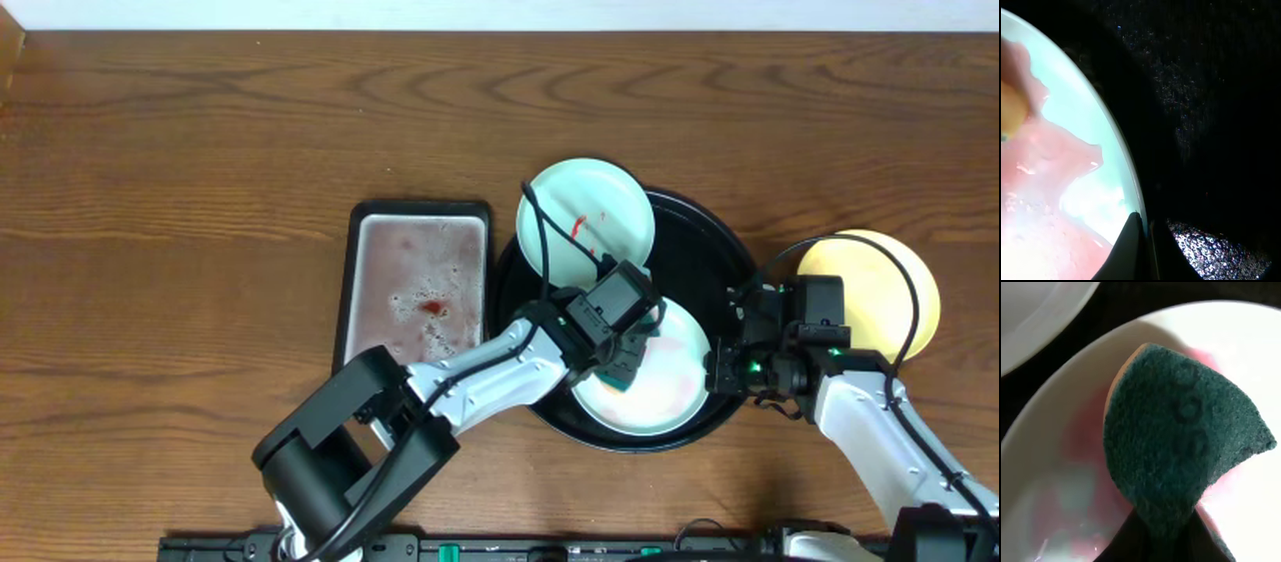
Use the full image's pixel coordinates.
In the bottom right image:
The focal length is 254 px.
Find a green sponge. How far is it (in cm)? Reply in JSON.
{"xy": [1178, 437], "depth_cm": 7.8}
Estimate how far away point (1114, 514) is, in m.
0.105
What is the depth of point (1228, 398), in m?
0.080
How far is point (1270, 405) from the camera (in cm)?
12.2
